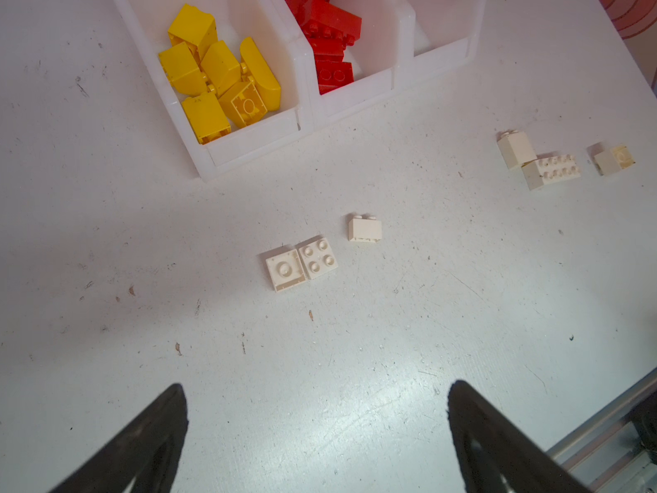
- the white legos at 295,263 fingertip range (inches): 7
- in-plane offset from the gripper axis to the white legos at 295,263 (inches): left 1, down 2
